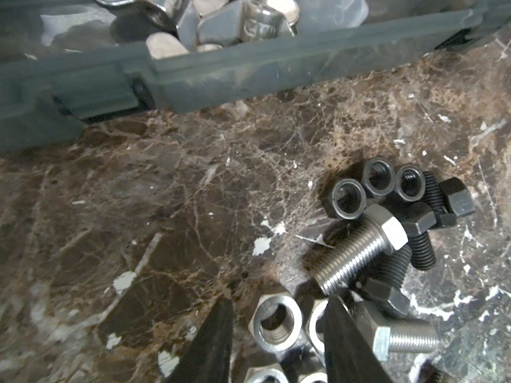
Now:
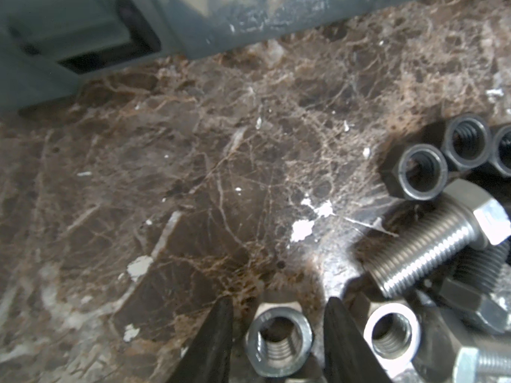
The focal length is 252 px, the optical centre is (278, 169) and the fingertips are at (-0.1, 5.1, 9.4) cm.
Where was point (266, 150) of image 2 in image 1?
[233, 183]
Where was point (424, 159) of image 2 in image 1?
[350, 189]
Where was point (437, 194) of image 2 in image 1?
[360, 215]
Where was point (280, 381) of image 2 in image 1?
[244, 371]
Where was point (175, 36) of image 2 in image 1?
[168, 99]
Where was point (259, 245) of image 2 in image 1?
[227, 259]
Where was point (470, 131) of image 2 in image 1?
[382, 169]
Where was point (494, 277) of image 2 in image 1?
[401, 275]
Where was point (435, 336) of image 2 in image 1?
[361, 322]
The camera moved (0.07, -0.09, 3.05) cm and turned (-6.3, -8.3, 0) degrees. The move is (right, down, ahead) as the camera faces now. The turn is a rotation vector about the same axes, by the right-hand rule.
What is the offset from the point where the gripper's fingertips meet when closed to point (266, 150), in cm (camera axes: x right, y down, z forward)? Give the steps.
In image 1: (233, 183)
Lens distortion: small
With the camera's turn undone = (233, 183) rotated by (6.3, 8.3, 0) degrees = (270, 155)
Parallax in y = 155 - 150 = 5 px, too small to triangulate
Depth ≈ 10.2 cm
Right of the camera = (x - centre x) * depth / focal length = (266 - 278) * 10.2 / 252 = -0.5 cm
Down from the camera = (y - centre y) * depth / focal length = (150 - 169) * 10.2 / 252 = -0.8 cm
From the fingertips = (right, down, depth) - fingertips = (-0.5, -0.8, 10.2) - (-0.1, 5.1, 9.4) = (-0.4, -5.9, 0.8) cm
Between the fingers? no
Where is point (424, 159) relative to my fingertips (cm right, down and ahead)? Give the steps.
In image 1: (350, 189)
Lens distortion: small
With the camera's turn undone = (350, 189) rotated by (6.3, 8.3, 0) degrees = (391, 162)
Parallax in x = 391 - 424 = -33 px
Pixels from centre = 391 - 278 = 113 px
Depth = (focal length * move right - pixels from centre * move ahead) / parallax = (252 * 0.07 - 113 * 3.05) / (-33) = (17.64 - 344.65) / (-33) = -327.01 / (-33) = 9.9 cm
Right of the camera = (x - centre x) * depth / focal length = (424 - 278) * 9.9 / 252 = 5.7 cm
Down from the camera = (y - centre y) * depth / focal length = (159 - 169) * 9.9 / 252 = -0.4 cm
From the fingertips = (right, down, depth) - fingertips = (5.7, -0.4, 9.9) - (-0.1, 5.1, 9.4) = (5.8, -5.5, 0.5) cm
Between the fingers? no
